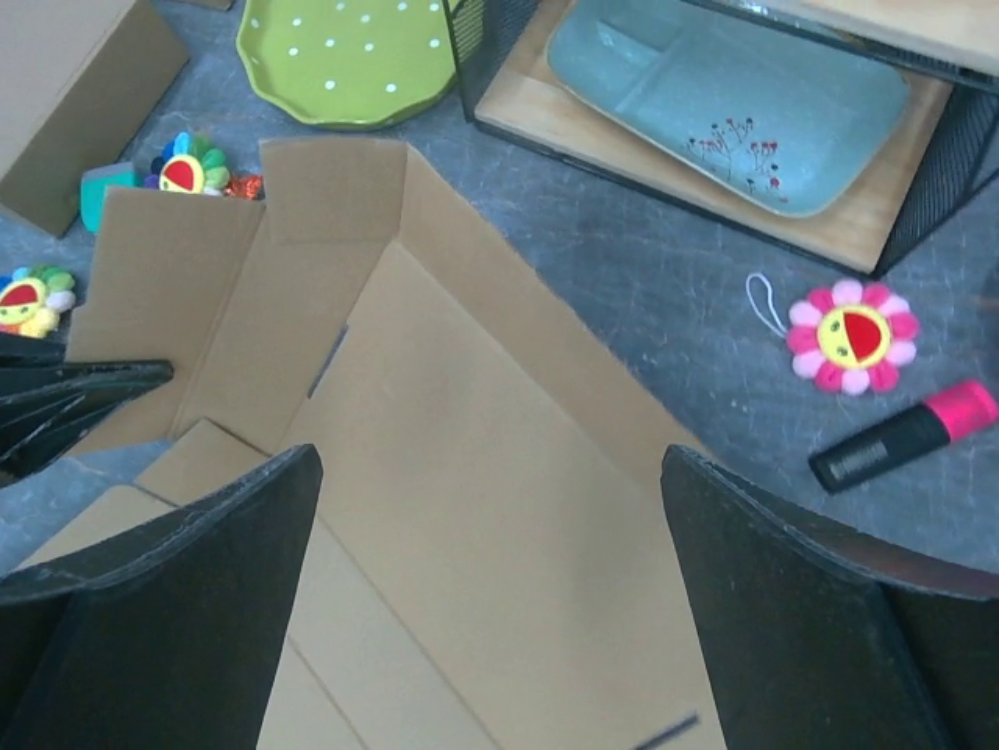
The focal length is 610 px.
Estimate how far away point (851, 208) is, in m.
0.38
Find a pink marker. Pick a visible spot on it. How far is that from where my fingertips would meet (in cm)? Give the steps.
Where the fingertips would meet: pixel (488, 462), depth: about 14.9 cm
Pink marker: pixel (913, 432), depth: about 34.3 cm
Forward = object depth - fingertip depth = 34.3 - 14.9 = 19.4 cm
Right of the fingertips: about 23.9 cm
Down from the fingertips: about 1.1 cm
Straight-line distance = sqrt(forward^2 + right^2 + down^2) = sqrt(19.4^2 + 23.9^2 + 1.1^2) = 30.8 cm
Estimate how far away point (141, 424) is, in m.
0.32
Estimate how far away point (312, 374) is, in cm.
34.7
